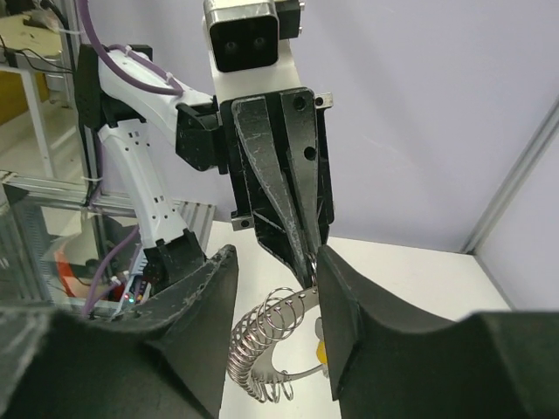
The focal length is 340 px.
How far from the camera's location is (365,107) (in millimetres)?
738

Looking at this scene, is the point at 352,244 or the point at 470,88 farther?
the point at 352,244

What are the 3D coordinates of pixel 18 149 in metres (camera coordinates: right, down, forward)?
(-1.829, -0.435, 2.347)

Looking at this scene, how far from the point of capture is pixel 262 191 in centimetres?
21.4

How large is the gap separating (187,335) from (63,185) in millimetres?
928

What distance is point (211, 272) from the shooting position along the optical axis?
10.7 centimetres

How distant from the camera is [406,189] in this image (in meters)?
0.862

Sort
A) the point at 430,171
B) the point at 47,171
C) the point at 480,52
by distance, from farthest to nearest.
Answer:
the point at 47,171
the point at 430,171
the point at 480,52

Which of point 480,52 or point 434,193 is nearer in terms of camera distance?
point 480,52

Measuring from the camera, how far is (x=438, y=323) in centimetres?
6.4

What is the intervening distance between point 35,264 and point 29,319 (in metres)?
1.046

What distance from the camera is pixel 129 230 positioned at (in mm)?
832

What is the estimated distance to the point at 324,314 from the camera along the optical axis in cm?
12.5

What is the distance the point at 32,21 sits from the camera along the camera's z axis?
2075 mm

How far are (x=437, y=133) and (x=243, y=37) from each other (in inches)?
27.17

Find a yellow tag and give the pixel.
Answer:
(321, 351)

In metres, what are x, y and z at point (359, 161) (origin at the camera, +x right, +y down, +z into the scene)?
(0.188, -0.122, 0.813)

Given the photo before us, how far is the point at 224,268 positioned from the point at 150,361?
2.46 inches
